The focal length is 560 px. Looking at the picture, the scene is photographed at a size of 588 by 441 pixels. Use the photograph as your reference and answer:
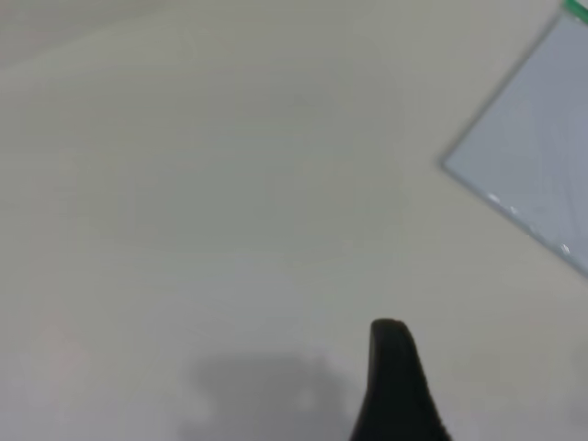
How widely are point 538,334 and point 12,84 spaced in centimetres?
55.9

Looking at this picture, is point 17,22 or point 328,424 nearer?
point 328,424

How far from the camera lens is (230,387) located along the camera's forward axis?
1.629 ft

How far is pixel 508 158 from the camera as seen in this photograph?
54.6cm

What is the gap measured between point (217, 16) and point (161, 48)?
0.067 m

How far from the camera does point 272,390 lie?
19.52 inches

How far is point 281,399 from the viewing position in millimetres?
494

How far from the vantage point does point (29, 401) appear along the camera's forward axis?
0.495m

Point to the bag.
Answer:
(537, 174)

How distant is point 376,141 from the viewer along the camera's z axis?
0.554 meters

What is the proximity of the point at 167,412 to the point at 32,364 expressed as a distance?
0.421 feet

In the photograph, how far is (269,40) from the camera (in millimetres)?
582

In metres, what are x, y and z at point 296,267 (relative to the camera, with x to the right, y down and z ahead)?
(-0.004, 0.038, 0.523)

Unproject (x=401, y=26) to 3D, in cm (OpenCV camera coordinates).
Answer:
(10.4, -20.8, 58.6)

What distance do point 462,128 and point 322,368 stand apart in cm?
26.9

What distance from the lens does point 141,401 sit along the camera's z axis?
1.621 ft
